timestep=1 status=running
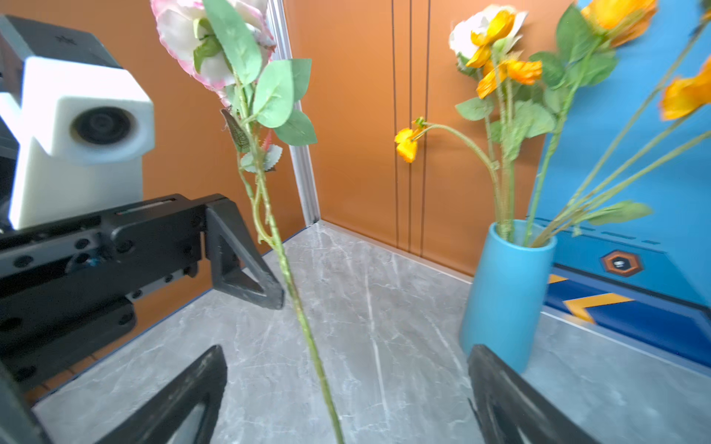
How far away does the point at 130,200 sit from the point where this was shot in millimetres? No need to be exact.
Close to 151 mm.
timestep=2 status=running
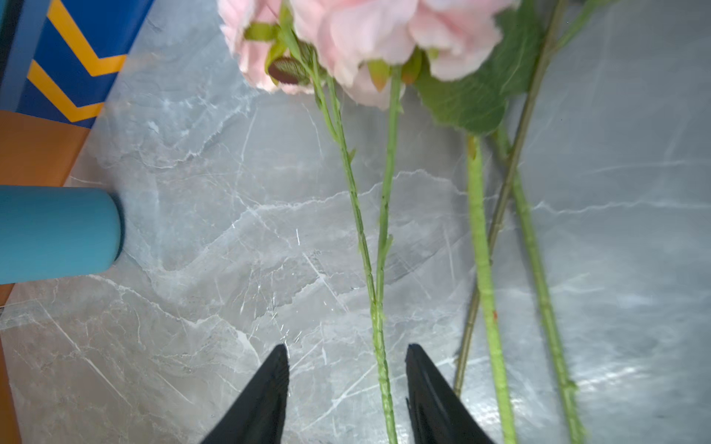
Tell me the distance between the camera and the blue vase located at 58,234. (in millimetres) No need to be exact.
Its depth is about 253 mm.
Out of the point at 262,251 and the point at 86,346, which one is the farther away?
The point at 86,346 is deeper.
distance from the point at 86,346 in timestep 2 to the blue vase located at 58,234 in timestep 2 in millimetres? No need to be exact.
213 mm or so.
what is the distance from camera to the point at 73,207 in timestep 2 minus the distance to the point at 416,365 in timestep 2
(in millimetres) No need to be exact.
My estimate is 187 mm.
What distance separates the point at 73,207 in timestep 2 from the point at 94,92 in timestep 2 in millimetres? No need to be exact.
About 180 mm, straight-line.
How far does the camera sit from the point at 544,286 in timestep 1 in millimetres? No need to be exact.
Somewhere near 313 mm.
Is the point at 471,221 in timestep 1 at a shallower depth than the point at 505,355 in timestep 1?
no
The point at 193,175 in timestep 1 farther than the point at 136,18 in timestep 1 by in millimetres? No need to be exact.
The point at 193,175 in timestep 1 is farther by 133 mm.
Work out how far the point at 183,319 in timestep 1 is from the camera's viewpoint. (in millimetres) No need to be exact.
It's 556 mm away.
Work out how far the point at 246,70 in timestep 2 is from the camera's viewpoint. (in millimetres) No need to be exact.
It's about 163 mm away.
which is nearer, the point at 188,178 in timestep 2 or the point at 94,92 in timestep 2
That's the point at 188,178 in timestep 2.
